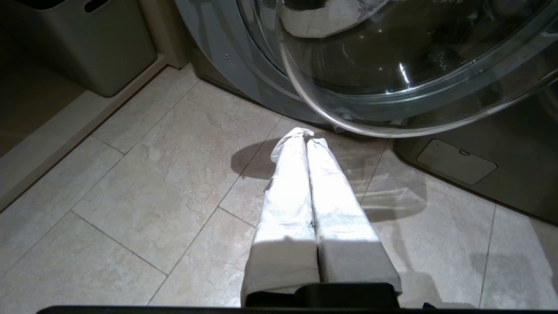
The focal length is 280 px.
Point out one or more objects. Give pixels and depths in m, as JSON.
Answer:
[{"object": "solid-walled grey bin", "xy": [100, 48], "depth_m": 0.789}]

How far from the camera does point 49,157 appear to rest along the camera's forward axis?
808 mm

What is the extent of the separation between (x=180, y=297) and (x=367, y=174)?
58.9cm

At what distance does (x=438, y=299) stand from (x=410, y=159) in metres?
0.368

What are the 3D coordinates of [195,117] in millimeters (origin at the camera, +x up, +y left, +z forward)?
(144, 268, 928)

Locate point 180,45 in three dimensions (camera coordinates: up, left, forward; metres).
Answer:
(0.394, 0.330, 0.957)

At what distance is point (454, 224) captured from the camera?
0.760 meters

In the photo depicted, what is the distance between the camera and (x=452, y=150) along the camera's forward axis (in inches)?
28.34

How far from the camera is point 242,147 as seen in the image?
87.3 cm

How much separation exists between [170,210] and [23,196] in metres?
0.417

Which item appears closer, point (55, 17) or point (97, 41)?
point (55, 17)

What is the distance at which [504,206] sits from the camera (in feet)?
2.578

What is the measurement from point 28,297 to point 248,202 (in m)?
0.552

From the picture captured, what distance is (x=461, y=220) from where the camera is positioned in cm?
76.6

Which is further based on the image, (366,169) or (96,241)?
(366,169)

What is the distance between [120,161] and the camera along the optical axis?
0.843m

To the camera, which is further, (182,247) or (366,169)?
(366,169)

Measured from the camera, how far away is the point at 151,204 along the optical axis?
0.773m
